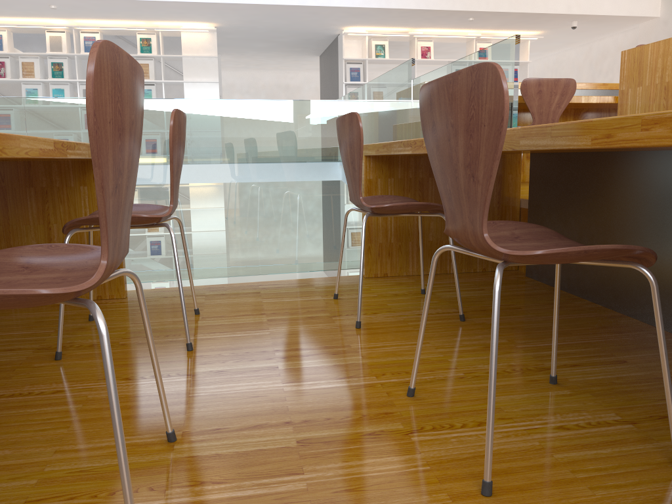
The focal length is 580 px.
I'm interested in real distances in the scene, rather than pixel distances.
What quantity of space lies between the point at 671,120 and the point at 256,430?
36.1 inches

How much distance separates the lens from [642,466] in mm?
1034

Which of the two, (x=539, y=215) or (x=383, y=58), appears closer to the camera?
(x=539, y=215)

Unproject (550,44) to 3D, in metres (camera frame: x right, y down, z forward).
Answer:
(3.50, -3.40, 9.52)

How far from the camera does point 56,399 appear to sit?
1.36 metres

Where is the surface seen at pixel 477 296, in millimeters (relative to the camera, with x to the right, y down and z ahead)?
(557, 177, 2294)

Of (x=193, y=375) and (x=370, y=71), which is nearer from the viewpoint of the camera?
(x=193, y=375)

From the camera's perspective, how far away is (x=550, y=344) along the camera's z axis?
1.70 metres

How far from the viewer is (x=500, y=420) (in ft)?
4.01

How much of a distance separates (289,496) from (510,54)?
8.10 ft

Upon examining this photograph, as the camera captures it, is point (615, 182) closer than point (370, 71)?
Yes

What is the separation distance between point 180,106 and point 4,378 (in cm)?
132

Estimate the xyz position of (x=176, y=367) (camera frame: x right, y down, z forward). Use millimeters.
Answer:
(-429, 309, 1562)

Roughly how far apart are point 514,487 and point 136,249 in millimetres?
1915

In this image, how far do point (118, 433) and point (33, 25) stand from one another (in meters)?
8.09

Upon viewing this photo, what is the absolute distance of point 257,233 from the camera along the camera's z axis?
102 inches

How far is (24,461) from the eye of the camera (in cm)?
108

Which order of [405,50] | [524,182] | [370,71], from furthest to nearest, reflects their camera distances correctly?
[370,71] > [405,50] > [524,182]

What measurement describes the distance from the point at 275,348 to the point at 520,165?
162cm

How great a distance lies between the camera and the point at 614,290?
2.05 metres

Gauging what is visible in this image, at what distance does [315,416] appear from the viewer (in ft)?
4.11

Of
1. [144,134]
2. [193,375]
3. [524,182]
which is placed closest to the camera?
[193,375]

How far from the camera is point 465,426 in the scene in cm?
120
